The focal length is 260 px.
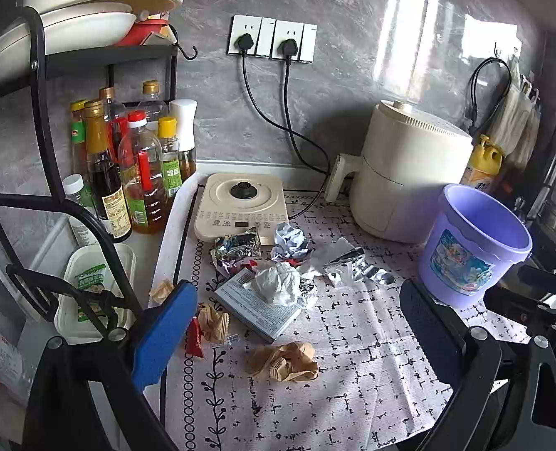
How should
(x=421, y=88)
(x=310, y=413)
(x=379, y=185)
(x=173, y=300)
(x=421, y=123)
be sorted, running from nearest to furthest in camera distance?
(x=173, y=300), (x=310, y=413), (x=421, y=123), (x=379, y=185), (x=421, y=88)

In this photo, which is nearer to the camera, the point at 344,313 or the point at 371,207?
the point at 344,313

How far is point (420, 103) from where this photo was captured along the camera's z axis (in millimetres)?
523

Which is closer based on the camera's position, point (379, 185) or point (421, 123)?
point (421, 123)

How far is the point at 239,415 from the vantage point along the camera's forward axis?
0.23 metres

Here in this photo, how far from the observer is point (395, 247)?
0.48 metres

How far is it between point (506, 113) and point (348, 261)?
687mm

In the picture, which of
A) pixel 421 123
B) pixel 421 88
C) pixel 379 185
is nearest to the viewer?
pixel 421 123

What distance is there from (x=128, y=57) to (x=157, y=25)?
122 millimetres

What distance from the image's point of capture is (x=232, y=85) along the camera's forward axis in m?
0.47

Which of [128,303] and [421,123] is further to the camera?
[421,123]

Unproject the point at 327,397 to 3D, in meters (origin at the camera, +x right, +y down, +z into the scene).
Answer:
(0.054, 0.206, 0.249)

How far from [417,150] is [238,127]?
1.230 feet

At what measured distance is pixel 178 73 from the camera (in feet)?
1.45

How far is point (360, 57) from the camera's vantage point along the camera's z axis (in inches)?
17.81

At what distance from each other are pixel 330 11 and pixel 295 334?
1.953ft

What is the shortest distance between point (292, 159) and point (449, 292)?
0.45 meters

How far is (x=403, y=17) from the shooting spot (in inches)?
15.03

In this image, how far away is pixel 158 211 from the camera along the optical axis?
425mm

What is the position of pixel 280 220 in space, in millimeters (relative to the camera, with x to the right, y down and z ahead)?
(5, -10, 467)

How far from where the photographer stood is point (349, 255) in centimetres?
36.1

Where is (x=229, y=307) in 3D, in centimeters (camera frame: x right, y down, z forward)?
(-6.5, 10.9, 32.5)

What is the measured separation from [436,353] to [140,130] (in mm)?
434
